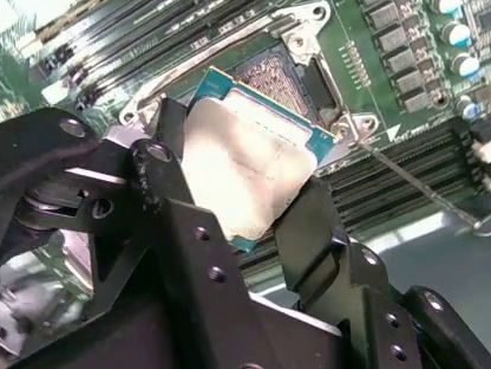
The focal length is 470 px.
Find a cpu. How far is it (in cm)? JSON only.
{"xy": [250, 160], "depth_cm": 14.6}
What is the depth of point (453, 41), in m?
0.19
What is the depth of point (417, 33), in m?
0.19
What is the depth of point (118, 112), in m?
0.22
